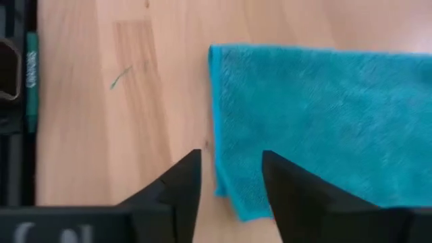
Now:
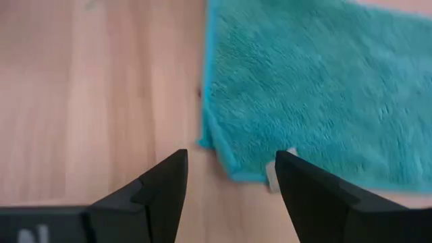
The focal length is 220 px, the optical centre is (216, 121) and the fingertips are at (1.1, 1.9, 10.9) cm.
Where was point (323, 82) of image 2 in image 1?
[310, 126]
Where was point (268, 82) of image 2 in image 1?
[266, 134]
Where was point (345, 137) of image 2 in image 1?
[332, 170]
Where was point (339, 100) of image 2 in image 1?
[324, 139]
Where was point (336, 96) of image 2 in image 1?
[322, 137]
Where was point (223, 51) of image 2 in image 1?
[227, 114]
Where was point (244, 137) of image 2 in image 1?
[250, 184]
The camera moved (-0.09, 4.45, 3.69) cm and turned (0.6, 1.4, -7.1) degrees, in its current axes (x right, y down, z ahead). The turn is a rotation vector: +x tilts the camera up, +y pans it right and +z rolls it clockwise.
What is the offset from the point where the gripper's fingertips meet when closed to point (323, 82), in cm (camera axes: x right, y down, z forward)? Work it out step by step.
Same point in image 1: (310, 126)
Lens distortion: small
Corrected for the turn = (310, 126) rotated by (-0.6, -1.4, 7.1) degrees = (302, 139)
Parallax in y = 139 - 82 = 57 px
Pixels from centre = 139 - 121 = 18 px
Depth = (focal length * move down - pixels from centre * move ahead) / parallax = (220 * 4.45 - 18 * 3.69) / 57 = (979 - 66.42) / 57 = 912.58 / 57 = 16.0 cm
Right of the camera = (x - centre x) * depth / focal length = (323 - 216) * 16.0 / 220 = 7.8 cm
Down from the camera = (y - centre y) * depth / focal length = (82 - 121) * 16.0 / 220 = -2.8 cm
Offset = (right, down, depth) - fingertips = (7.8, -2.8, 16.0) - (1.1, 1.9, 10.9) = (6.7, -4.7, 5.1) cm
Between the fingers? no
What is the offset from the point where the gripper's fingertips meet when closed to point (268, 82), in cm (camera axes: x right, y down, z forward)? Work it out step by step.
Same point in image 1: (266, 134)
Lens distortion: small
Corrected for the turn = (266, 134) rotated by (-0.6, -1.4, 7.1) degrees = (258, 142)
Parallax in y = 142 - 82 = 60 px
Pixels from centre = 142 - 121 = 21 px
Depth = (focal length * move down - pixels from centre * move ahead) / parallax = (220 * 4.45 - 21 * 3.69) / 60 = (979 - 77.49) / 60 = 901.51 / 60 = 15.0 cm
Right of the camera = (x - centre x) * depth / focal length = (268 - 216) * 15.0 / 220 = 3.5 cm
Down from the camera = (y - centre y) * depth / focal length = (82 - 121) * 15.0 / 220 = -2.7 cm
Offset = (right, down, depth) - fingertips = (3.5, -2.7, 15.0) - (1.1, 1.9, 10.9) = (2.4, -4.6, 4.1) cm
Between the fingers? no
